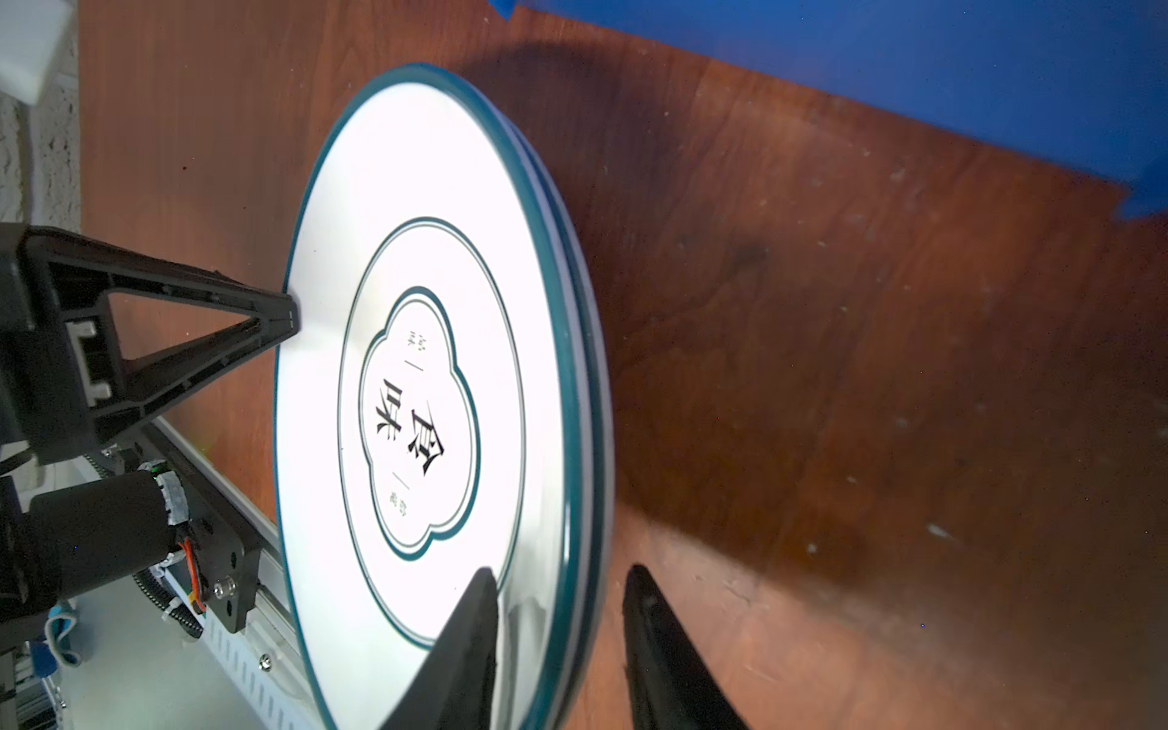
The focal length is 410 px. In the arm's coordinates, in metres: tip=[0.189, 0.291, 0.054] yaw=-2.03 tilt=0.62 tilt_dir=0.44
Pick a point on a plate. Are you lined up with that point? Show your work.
Plate: pixel (440, 421)
Where the gripper would land if lowered vertically: (556, 589)
Gap right in the picture: about -0.063 m
Gap up in the picture: about 0.023 m
Picture right, in the arm's axes = (cos(yaw), sin(yaw)) = (cos(-2.03), sin(-2.03)) = (-0.443, -0.896)
Picture up, in the arm's axes = (-sin(yaw), cos(yaw)) = (0.896, -0.443)
Move = gap right * picture right + gap up * picture up = -0.063 * (-0.443, -0.896) + 0.023 * (0.896, -0.443) = (0.049, 0.046) m
New position = tip + move = (0.189, 0.291) + (0.049, 0.046) = (0.238, 0.337) m
Length of the move = sqrt(0.049^2 + 0.046^2) = 0.067 m
Lined up (within 0.02 m)? 0.067 >= 0.02, so no
